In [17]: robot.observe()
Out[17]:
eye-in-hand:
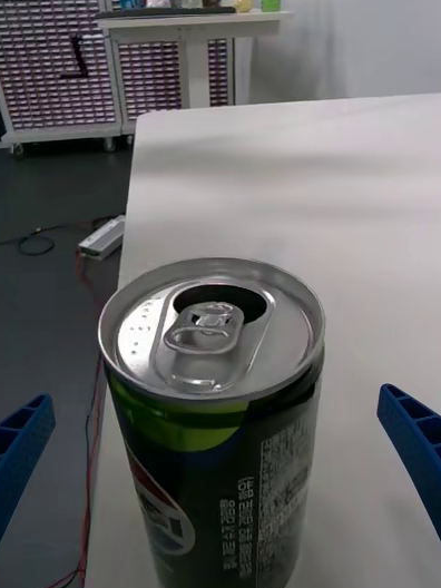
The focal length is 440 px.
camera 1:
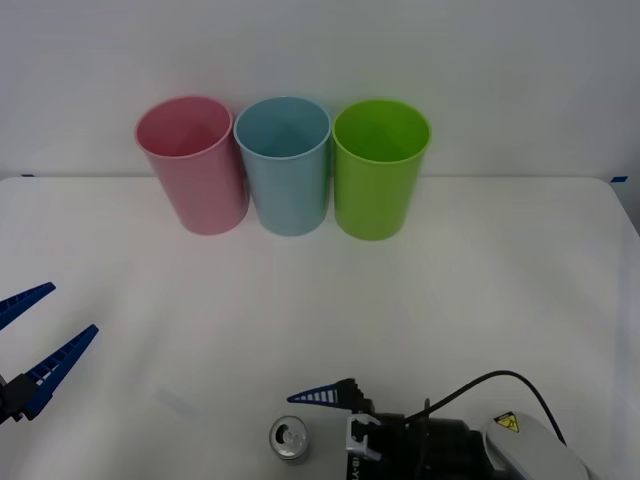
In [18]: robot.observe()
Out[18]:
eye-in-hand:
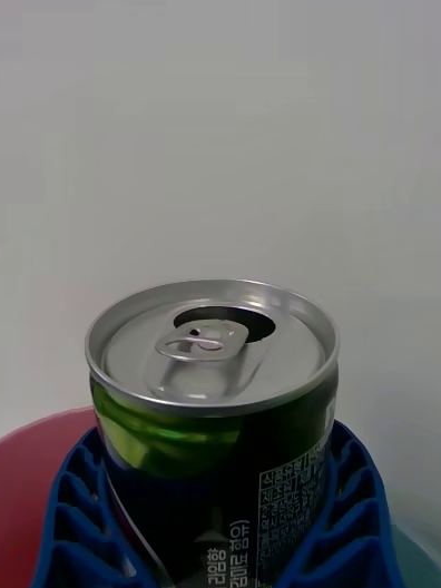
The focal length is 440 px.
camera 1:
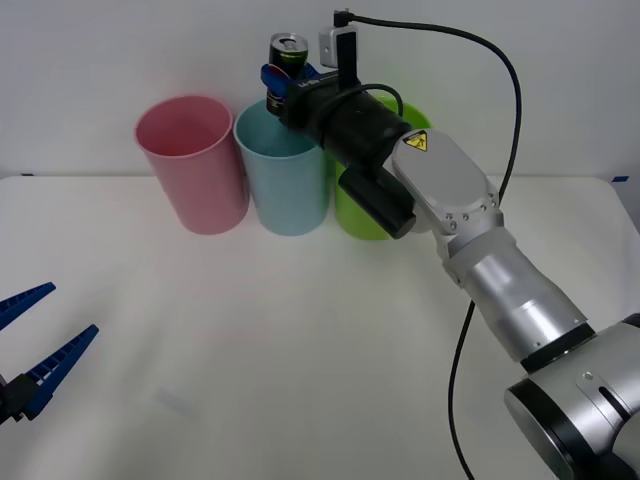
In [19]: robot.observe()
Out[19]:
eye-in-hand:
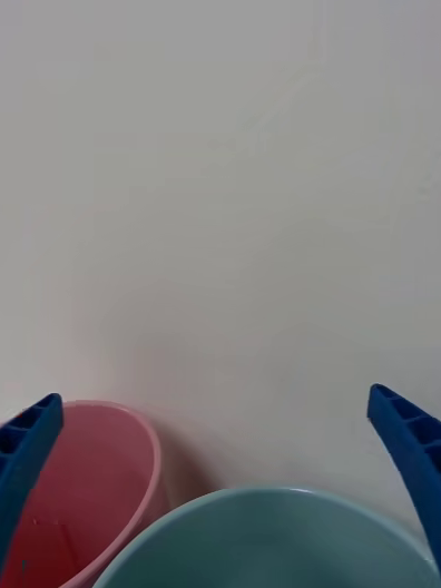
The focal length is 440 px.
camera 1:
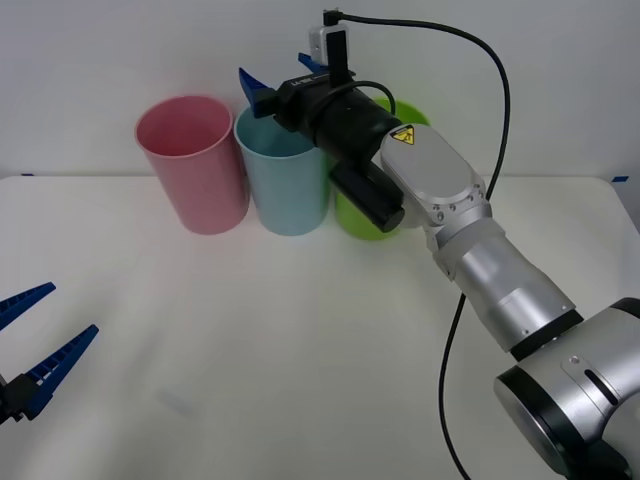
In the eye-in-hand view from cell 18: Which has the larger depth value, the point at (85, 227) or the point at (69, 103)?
the point at (85, 227)
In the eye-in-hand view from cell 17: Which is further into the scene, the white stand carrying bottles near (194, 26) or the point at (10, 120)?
the point at (10, 120)
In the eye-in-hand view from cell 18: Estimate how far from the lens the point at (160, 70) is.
0.8 feet
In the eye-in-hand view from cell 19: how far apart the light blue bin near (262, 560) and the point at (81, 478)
0.6 feet
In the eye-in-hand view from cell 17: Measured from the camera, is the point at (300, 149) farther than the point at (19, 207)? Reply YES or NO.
NO
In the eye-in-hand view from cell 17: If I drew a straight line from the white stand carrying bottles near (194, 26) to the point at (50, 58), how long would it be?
7.2 feet
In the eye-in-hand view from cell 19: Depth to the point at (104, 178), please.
0.9 feet
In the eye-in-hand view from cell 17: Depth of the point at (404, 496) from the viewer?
0.6 feet
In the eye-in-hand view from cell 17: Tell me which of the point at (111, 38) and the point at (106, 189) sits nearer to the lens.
the point at (111, 38)
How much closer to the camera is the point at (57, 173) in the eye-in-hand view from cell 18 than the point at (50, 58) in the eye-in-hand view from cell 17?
8.8 feet
